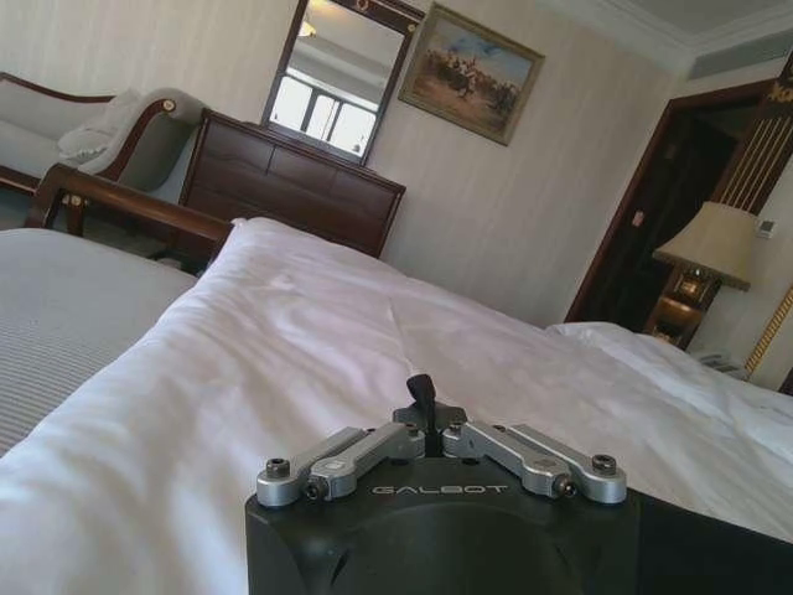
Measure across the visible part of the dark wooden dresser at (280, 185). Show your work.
Physical span ~ 113.1 cm
Edge pixels: (192, 156), (391, 222)
Apparent span = sqrt((391 - 192)**2 + (222 - 156)**2) = 210 px
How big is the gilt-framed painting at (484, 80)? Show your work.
Physical span ~ 79.2 cm
Edge pixels: (415, 50), (527, 99)
Apparent span = sqrt((527 - 415)**2 + (99 - 50)**2) = 122 px
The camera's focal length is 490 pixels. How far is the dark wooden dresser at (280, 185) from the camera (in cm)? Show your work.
Distance = focal length * physical span / apparent span = 490 * 113.1 / 210 = 263.9 cm
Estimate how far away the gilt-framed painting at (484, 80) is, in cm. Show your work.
Distance = focal length * physical span / apparent span = 490 * 79.2 / 122 = 318.1 cm
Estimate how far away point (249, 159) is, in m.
2.641
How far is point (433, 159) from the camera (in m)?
3.243
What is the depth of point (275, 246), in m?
1.061
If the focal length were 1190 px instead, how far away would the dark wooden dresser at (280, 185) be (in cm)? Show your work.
Distance = focal length * physical span / apparent span = 1190 * 113.1 / 210 = 640.9 cm
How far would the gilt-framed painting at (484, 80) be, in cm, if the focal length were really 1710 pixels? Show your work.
Distance = focal length * physical span / apparent span = 1710 * 79.2 / 122 = 1110.1 cm
